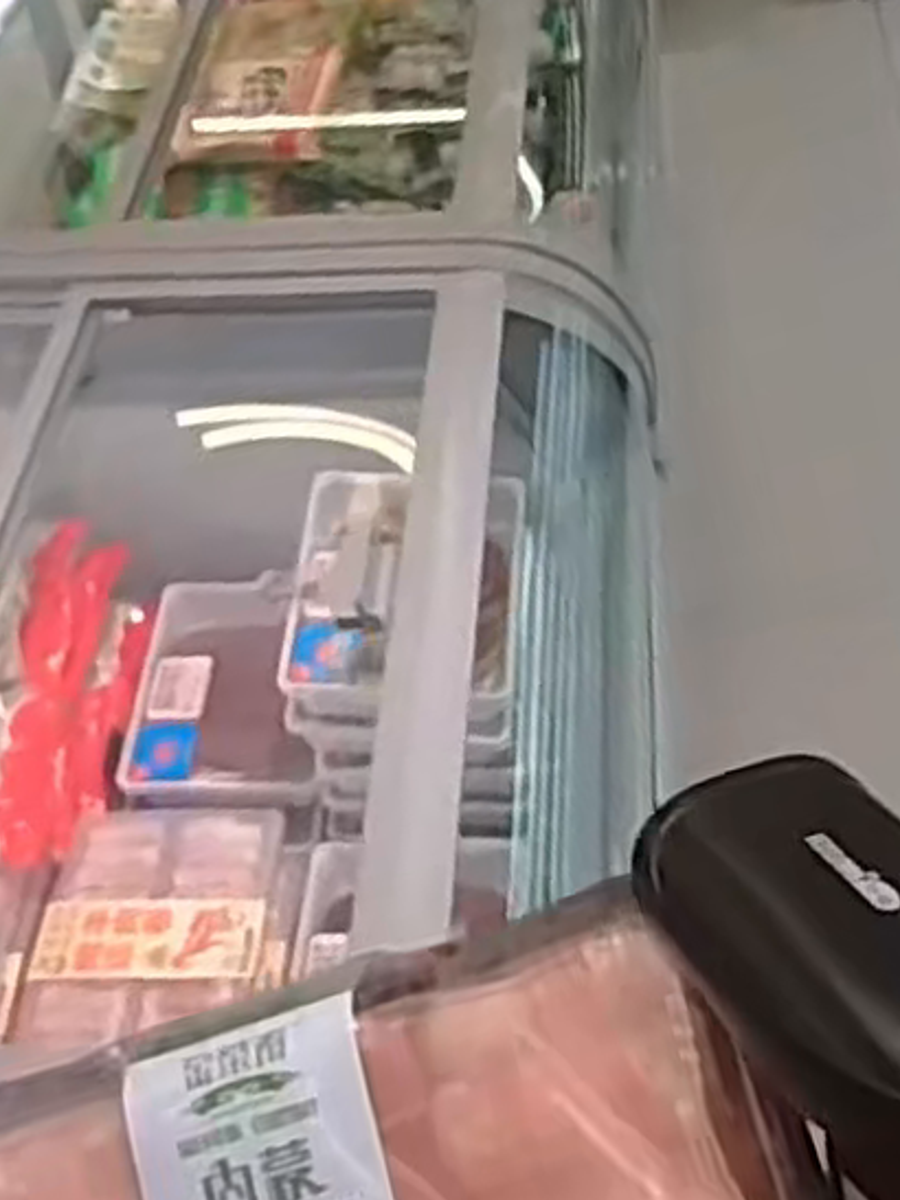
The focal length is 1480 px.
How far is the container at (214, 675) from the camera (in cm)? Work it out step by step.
Endpoints: (214, 582), (214, 805)
True span ≈ 19.6 cm
Span in pixels = 805 - 582 = 223 px
Distance = focal length · true span / span in pixels = 1480 · 19.6 / 223 = 130.1 cm
